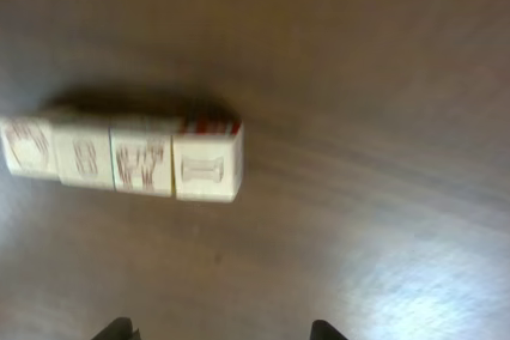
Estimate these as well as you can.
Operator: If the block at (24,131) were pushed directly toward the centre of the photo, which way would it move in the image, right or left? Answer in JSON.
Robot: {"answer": "right"}
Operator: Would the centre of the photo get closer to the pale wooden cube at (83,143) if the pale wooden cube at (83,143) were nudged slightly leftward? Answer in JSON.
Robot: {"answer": "no"}
